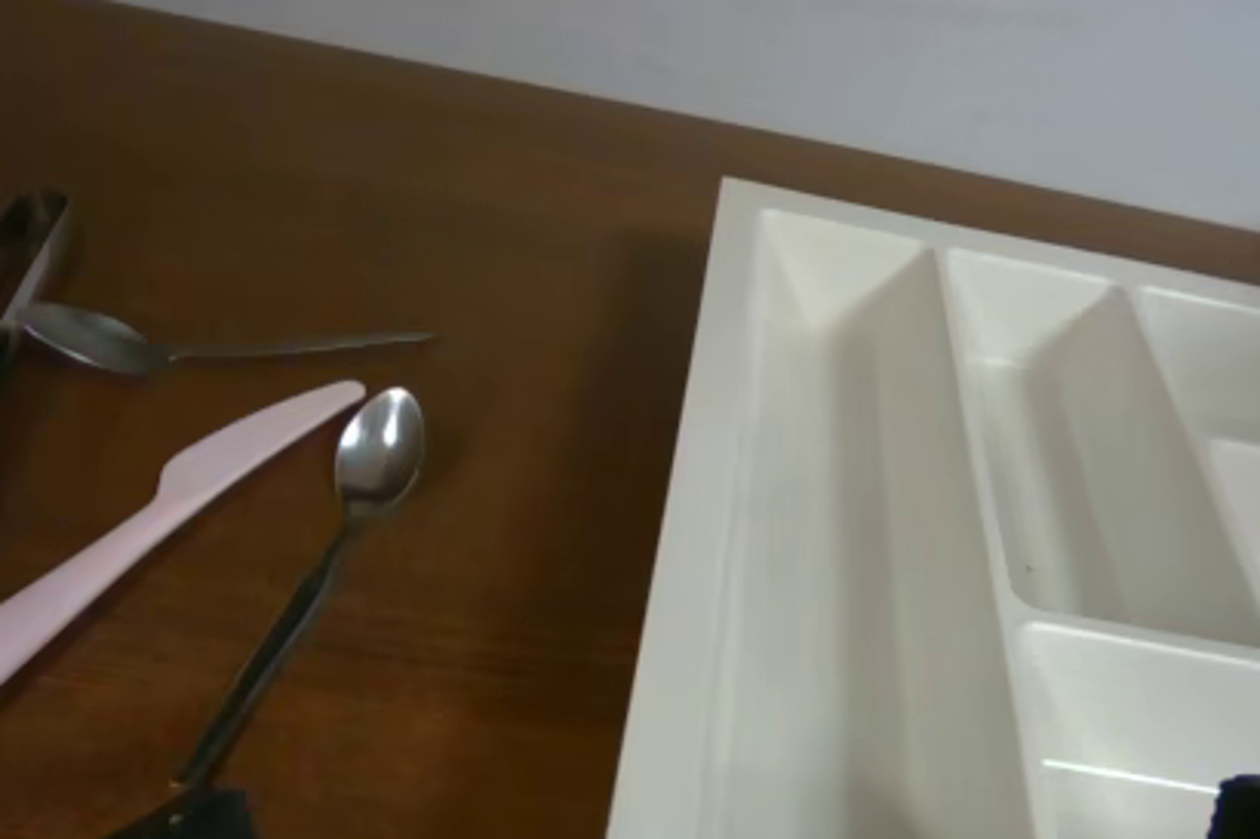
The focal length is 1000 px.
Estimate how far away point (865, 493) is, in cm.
36.1
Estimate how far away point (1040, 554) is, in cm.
35.5
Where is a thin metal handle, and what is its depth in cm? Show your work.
Pixel: (256, 677)
Edge pixels: (186, 784), (349, 534)
Size in the image = sqrt((349 - 186)^2 + (784 - 534)^2) = 298 px
True size ≈ 8.4 cm
Depth = focal length * true size / size in the image = 1000 * 8.4 / 298 = 28.2 cm
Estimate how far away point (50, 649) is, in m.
0.253
